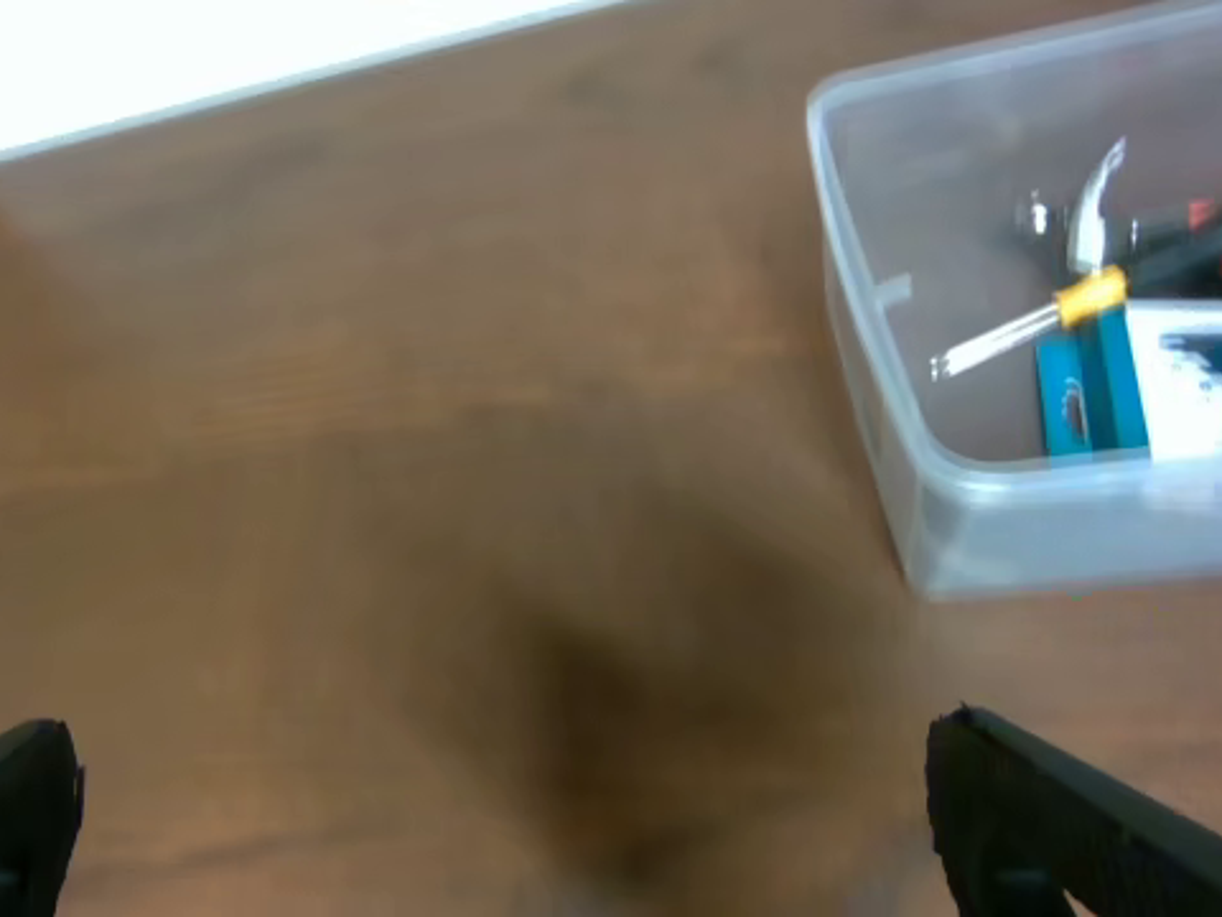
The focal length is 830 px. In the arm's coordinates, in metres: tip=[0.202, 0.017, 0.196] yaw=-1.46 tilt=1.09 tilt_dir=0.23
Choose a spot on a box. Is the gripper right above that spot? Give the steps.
Box: at (961, 128)
Where the gripper would land: below the picture
Gap right in the picture: about 0.148 m
Gap up in the picture: about 0.269 m
Picture right, in the arm's axes = (cos(yaw), sin(yaw)) = (cos(-1.46), sin(-1.46)) = (0.111, -0.994)
Picture up, in the arm's axes = (-sin(yaw), cos(yaw)) = (0.994, 0.111)
Move = gap right * picture right + gap up * picture up = 0.148 * (0.111, -0.994) + 0.269 * (0.994, 0.111) = (0.284, -0.117) m
Goal = tip + move = (0.202, 0.017) + (0.284, -0.117) = (0.486, -0.100) m
Length of the move = sqrt(0.284^2 + (-0.117)^2) = 0.307 m
Lined up (within 0.02 m)? 0.307 >= 0.02, so no
